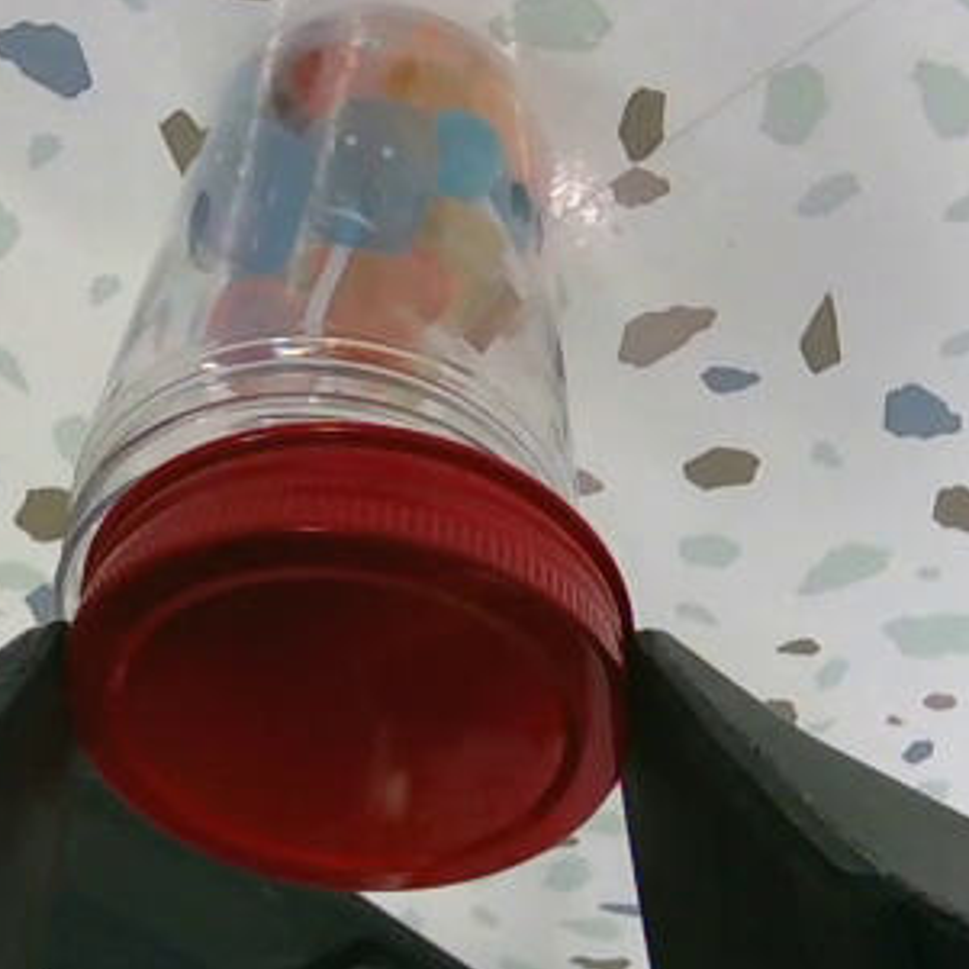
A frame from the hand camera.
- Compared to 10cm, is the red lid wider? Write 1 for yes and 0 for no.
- 0
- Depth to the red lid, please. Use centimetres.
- 14.0cm
